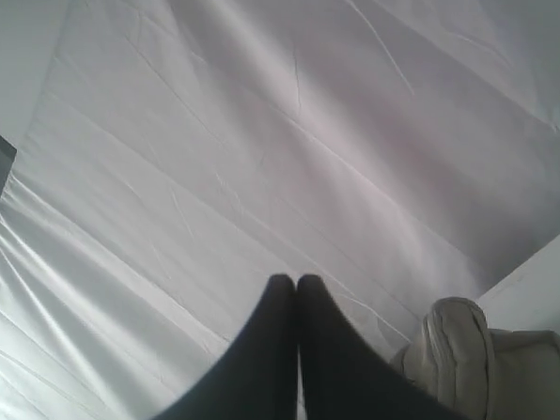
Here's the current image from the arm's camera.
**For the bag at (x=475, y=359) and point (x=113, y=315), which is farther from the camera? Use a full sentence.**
When the bag at (x=475, y=359) and point (x=113, y=315) are compared by camera distance, the farther is point (x=113, y=315).

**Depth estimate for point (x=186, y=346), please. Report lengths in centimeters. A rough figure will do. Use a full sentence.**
In camera coordinates, point (x=186, y=346) has a depth of 109 centimeters.

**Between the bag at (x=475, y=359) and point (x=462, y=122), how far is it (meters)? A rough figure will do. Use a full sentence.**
A string stretched from point (x=462, y=122) to the bag at (x=475, y=359) would measure 0.47 meters.

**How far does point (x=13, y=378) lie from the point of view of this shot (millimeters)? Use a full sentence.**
The camera is separated from point (x=13, y=378) by 1362 millimeters.

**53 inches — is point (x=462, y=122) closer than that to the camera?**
Yes

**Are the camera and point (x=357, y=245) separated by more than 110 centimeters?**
No

